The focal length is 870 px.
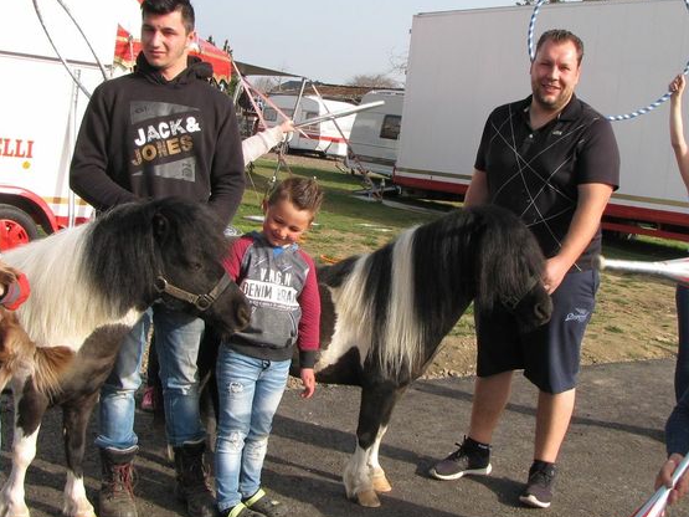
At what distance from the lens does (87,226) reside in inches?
137

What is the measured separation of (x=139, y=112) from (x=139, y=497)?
5.69 feet

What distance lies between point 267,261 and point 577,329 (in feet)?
5.26

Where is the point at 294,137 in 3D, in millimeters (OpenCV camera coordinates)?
(-2045, -5012, 35943)

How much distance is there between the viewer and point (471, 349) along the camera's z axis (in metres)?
7.33

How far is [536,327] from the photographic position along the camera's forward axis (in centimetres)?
399

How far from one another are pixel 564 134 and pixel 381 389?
1.48 metres

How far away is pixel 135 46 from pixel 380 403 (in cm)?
693

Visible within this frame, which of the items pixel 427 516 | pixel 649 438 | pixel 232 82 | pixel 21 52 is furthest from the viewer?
pixel 232 82

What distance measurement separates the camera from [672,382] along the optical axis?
6979 millimetres

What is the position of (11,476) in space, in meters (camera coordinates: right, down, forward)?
(-1.35, 0.88, 3.57)

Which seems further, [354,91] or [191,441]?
[354,91]

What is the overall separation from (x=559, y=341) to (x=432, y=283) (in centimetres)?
71

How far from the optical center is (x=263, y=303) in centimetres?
363

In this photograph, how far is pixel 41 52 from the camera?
325 inches

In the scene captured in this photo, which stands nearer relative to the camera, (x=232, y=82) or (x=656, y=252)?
(x=656, y=252)

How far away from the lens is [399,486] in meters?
4.41

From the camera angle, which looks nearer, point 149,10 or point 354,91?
point 149,10

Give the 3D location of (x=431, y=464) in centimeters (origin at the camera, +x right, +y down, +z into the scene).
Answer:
(48, 113, 475)

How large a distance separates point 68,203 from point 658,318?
6.48 meters

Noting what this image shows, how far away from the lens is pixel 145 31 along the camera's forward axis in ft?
12.4

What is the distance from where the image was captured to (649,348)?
819cm

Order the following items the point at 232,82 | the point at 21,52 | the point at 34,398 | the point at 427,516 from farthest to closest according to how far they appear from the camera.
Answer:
the point at 232,82, the point at 21,52, the point at 427,516, the point at 34,398
